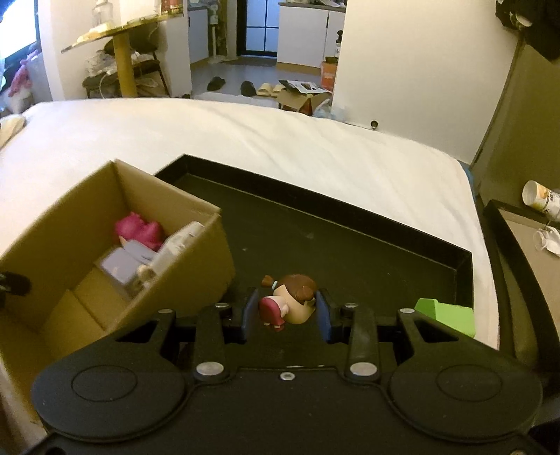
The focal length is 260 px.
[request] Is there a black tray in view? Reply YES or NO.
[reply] YES
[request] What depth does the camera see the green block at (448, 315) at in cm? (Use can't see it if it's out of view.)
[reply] Depth: 18.3cm.
